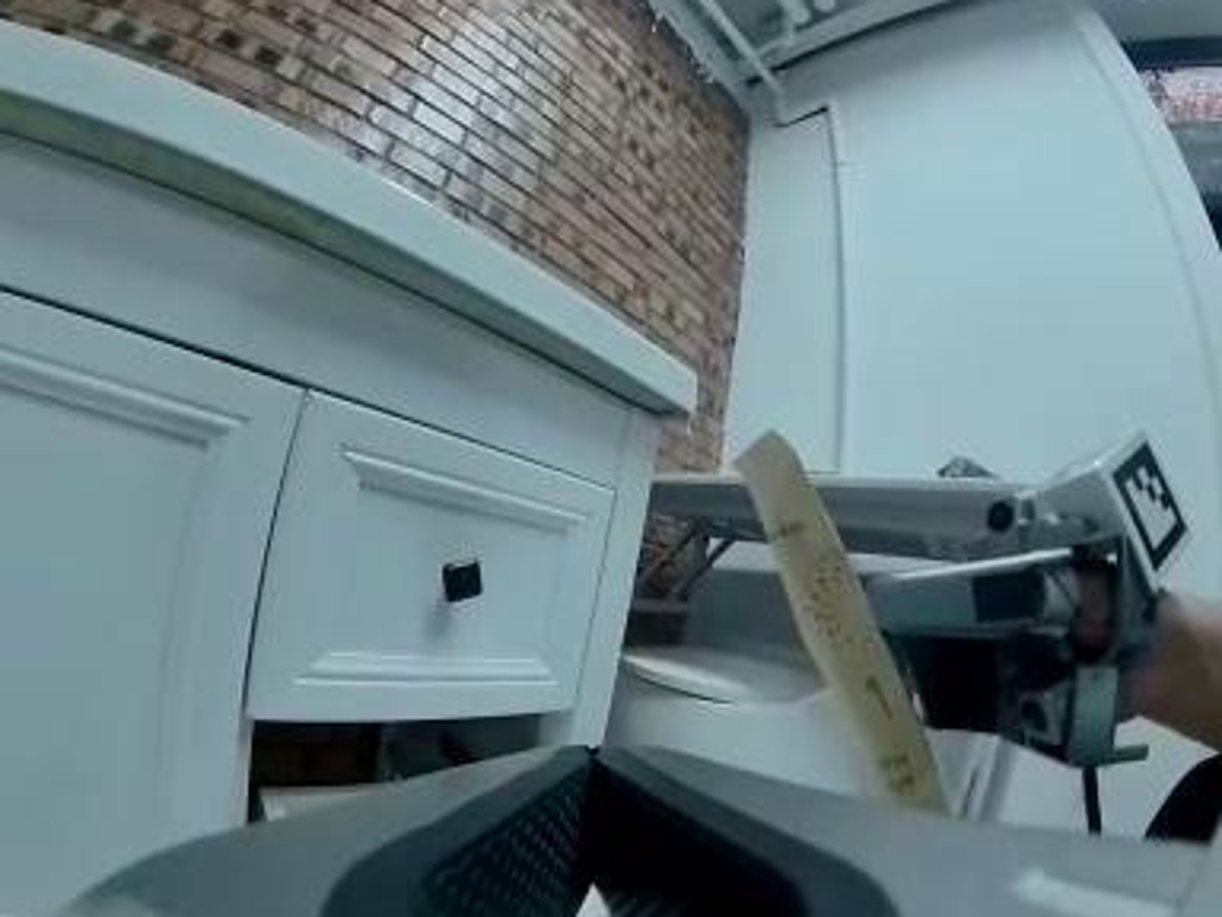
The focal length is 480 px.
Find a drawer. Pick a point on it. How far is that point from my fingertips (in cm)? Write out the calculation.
Where the fingertips would meet: pixel (599, 716), depth ≈ 11.0 cm
Drawer: pixel (386, 498), depth ≈ 33.1 cm
Forward = object depth − fingertip depth = 33.1 − 11.0 = 22.1 cm
Right of the fingertips ≈ -13.6 cm
Down from the fingertips ≈ -5.1 cm
Total distance = √(forward² + right² + down²) = √(22.1² + (-13.6)² + (-5.1)²) = 26.4 cm
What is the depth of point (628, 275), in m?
1.130
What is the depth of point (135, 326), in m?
0.221
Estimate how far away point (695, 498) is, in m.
0.762
